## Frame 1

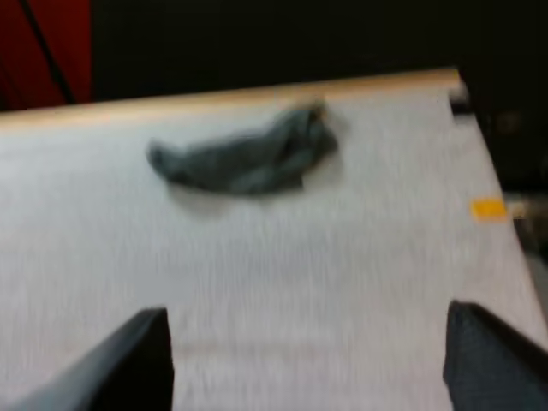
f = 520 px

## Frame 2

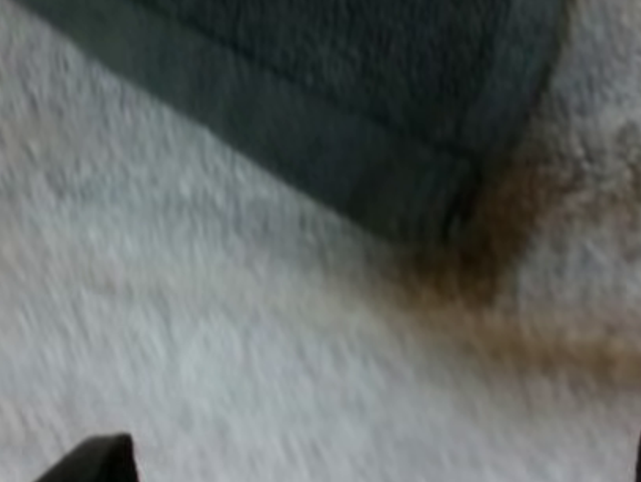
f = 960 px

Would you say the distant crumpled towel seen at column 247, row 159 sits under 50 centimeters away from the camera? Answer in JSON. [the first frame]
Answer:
{"answer": false}
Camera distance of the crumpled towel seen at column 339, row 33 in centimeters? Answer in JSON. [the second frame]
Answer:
{"answer_cm": 17.3}
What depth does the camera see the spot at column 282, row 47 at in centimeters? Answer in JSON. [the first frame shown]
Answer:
{"answer_cm": 103.4}
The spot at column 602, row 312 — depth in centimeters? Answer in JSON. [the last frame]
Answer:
{"answer_cm": 16.4}
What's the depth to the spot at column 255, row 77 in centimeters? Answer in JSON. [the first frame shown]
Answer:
{"answer_cm": 108.8}
